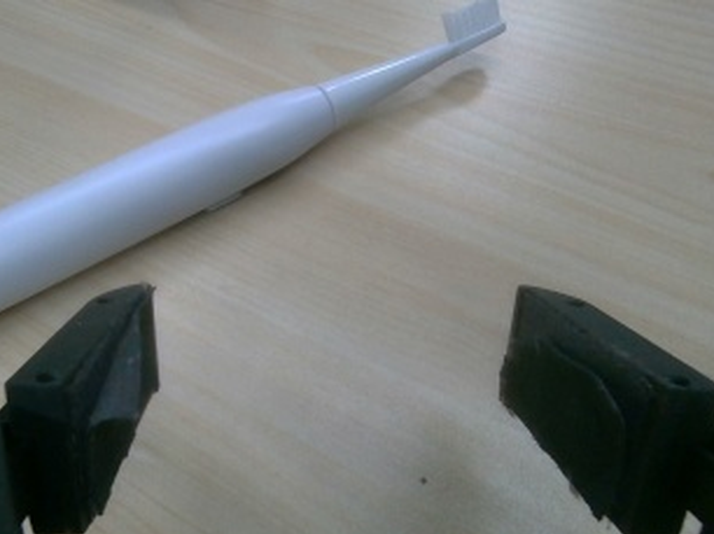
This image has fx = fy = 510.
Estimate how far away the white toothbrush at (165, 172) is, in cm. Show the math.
True size ≈ 2.5 cm
Endpoints: (152, 144), (186, 218)
Apparent size = √((186 − 152)² + (218 − 144)²) = 81 px
Distance from the camera = focal length × true size ÷ apparent size = 510 × 2.5 ÷ 81 = 15.7 cm
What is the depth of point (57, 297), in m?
0.151
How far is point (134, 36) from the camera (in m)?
0.218
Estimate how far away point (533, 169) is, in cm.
17.5
